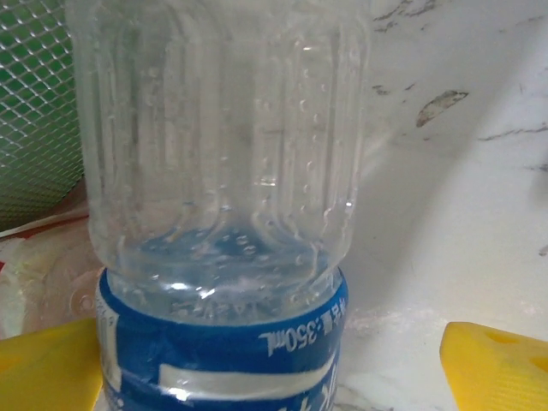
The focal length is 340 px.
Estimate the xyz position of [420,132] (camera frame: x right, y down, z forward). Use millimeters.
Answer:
(42, -22, 97)

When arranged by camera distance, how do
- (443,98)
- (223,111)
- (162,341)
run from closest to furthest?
(162,341) → (443,98) → (223,111)

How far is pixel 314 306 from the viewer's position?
8.3cm

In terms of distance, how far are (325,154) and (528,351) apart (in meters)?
0.071

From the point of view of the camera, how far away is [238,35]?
107 mm

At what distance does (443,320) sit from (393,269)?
2.3 centimetres

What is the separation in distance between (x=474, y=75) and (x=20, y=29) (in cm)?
11.0

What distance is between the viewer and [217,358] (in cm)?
7.1

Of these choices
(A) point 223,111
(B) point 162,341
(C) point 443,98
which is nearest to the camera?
(B) point 162,341

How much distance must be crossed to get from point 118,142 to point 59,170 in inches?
0.79

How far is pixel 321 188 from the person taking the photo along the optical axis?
4.32 inches

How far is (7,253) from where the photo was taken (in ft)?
0.310

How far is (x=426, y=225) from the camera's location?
10.2 centimetres

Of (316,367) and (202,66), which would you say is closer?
(316,367)

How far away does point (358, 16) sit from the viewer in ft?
0.312

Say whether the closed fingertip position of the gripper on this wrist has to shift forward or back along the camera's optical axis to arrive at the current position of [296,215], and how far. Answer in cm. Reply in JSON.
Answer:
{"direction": "forward", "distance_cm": 1.8}

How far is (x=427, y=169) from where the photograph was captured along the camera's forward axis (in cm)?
9.8

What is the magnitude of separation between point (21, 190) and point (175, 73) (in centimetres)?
6.0

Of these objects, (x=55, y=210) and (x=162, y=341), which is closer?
(x=162, y=341)

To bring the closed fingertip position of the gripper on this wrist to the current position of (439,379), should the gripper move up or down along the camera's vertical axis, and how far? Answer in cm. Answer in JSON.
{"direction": "down", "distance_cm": 2.1}

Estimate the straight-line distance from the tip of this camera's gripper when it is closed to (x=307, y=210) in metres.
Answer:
0.041

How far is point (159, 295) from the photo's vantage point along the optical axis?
7.9 cm

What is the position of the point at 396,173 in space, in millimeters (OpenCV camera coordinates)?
(37, -11, 101)

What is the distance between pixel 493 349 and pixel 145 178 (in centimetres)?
10.9

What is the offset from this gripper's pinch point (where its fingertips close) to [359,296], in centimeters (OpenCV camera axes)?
(2.8, -0.6, 2.1)

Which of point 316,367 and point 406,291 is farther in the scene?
point 406,291

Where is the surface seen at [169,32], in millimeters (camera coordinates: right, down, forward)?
(-34, -58, 110)
